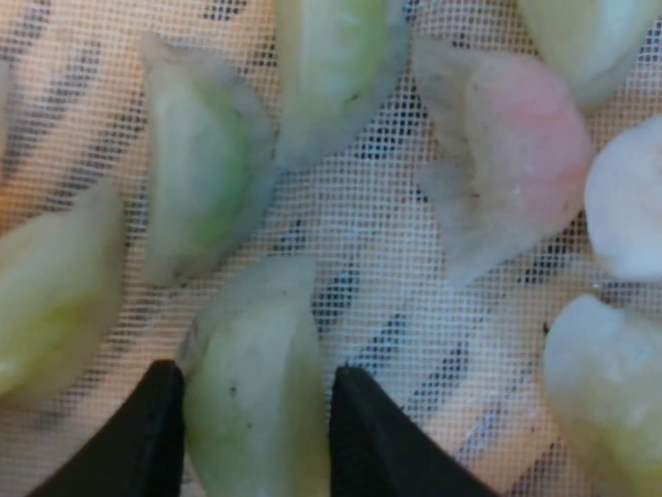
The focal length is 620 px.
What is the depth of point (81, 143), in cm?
12.0
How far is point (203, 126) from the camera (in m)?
0.110
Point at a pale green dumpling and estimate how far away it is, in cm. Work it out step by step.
Position in the image: (253, 325)
Edges: (184, 386), (323, 374)
Span in the image = √((323 - 184)² + (386 - 374)²) = 140 px
Actual span ≈ 2.4 cm
Distance = focal length × actual span / span in the image = 620 × 2.4 / 140 = 10.6 cm
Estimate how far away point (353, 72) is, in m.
0.111
